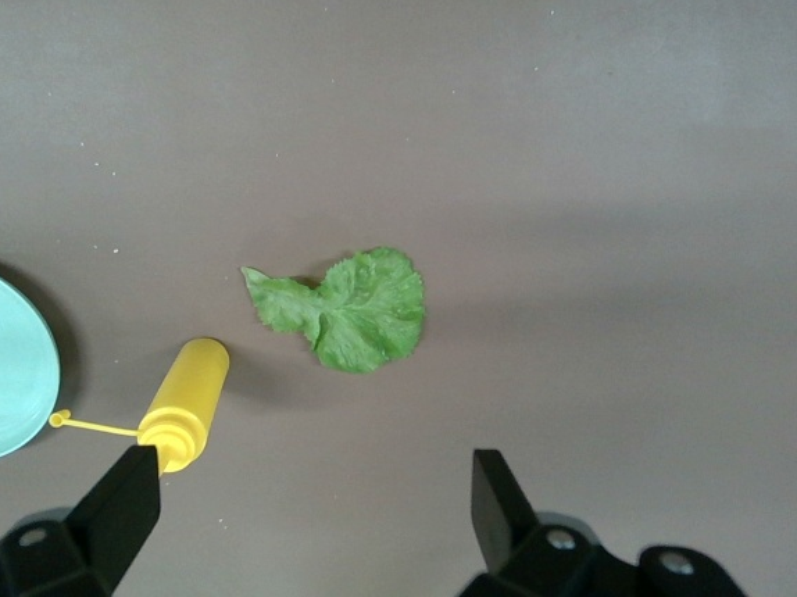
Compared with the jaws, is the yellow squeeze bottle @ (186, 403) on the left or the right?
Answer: left
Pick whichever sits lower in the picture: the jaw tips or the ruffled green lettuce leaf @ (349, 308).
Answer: the jaw tips
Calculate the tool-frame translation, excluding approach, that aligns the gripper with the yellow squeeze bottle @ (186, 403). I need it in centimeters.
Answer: left by 11.1 and down by 6.7
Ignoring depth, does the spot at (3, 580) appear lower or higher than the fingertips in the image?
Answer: lower
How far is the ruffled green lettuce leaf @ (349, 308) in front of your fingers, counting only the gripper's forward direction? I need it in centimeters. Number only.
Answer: 32.2
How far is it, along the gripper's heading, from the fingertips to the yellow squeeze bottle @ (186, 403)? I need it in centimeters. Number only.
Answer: 22.5
